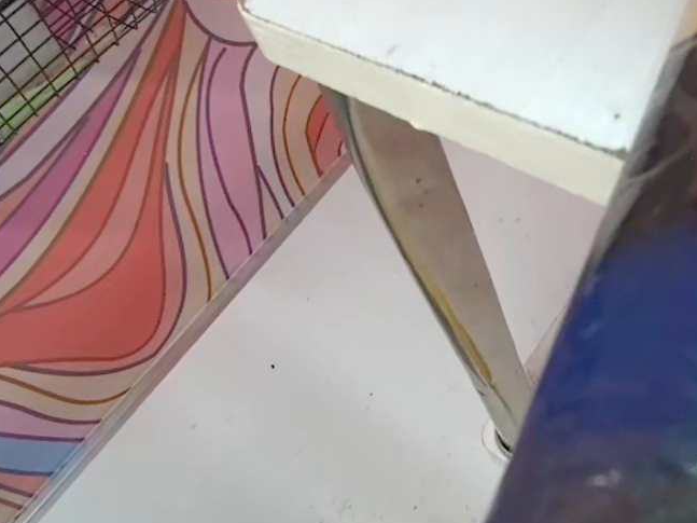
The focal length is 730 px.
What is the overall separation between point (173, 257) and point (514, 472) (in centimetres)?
59.5

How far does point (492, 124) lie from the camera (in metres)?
0.143

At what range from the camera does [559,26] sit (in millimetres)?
144

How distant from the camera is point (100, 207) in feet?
1.942

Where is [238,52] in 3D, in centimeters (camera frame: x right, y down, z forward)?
(-8.8, -16.4, 61.1)

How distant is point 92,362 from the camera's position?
2.107 ft

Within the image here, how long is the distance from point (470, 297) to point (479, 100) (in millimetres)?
151

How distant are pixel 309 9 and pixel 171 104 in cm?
43.6

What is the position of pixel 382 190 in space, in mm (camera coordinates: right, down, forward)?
(12, -22, 234)

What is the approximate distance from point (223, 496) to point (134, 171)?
0.791 feet

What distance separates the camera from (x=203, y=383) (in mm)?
588

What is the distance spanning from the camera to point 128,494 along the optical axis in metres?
0.560

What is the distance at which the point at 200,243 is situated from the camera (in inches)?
26.21

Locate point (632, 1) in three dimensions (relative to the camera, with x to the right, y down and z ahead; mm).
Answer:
(59, -50, 139)

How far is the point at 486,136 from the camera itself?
0.484 feet

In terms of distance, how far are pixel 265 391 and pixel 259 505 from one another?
0.256 feet

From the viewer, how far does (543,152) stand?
13.6 centimetres
